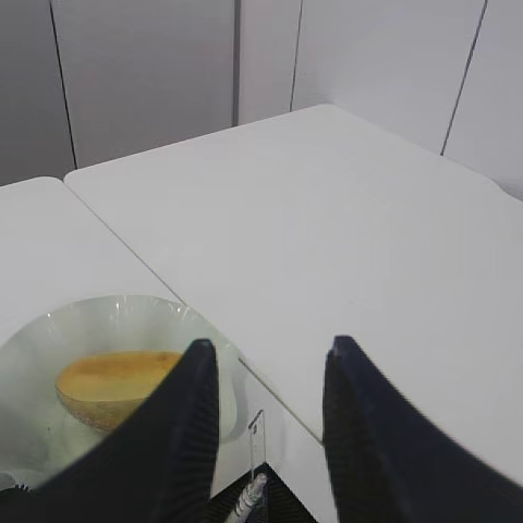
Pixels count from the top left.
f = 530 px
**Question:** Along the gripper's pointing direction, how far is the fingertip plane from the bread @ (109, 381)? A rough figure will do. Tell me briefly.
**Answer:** Roughly 26 centimeters ahead of the tips.

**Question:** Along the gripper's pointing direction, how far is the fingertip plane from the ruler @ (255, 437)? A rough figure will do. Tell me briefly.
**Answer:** Roughly 27 centimeters ahead of the tips.

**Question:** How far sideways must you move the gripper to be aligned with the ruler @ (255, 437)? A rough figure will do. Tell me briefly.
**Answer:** Approximately 1 centimeter to the left.

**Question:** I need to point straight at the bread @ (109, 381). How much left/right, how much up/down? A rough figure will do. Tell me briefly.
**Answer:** Shift it 13 centimeters to the left and 22 centimeters down.

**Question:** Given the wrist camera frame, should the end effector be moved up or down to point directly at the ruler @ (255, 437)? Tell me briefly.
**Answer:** Move down in the image.

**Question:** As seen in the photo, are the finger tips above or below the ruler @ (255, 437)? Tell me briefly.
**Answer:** The finger tips appear above the ruler @ (255, 437) in the photo.

